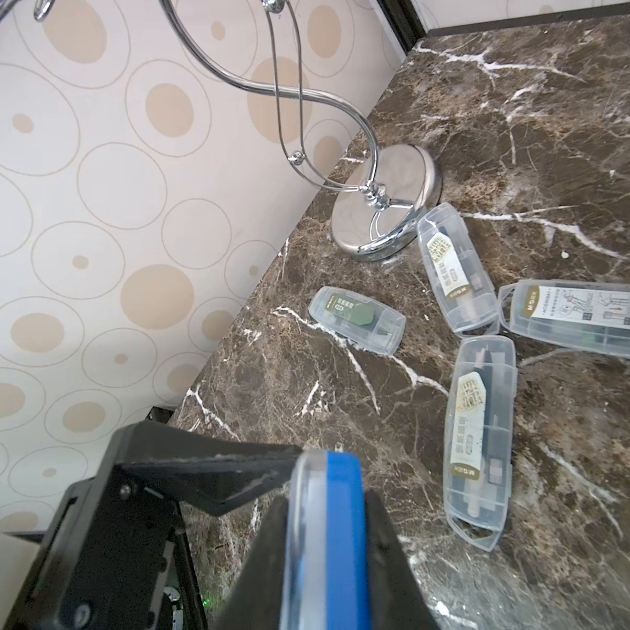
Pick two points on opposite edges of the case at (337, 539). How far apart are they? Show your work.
Physical size ≈ 1.6 cm
Opposite edges: (285, 539), (366, 539)
Size in pixels = 366 - 285 = 81 px
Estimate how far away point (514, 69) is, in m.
0.385
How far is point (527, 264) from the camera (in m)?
0.298
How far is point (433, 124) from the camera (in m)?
0.435
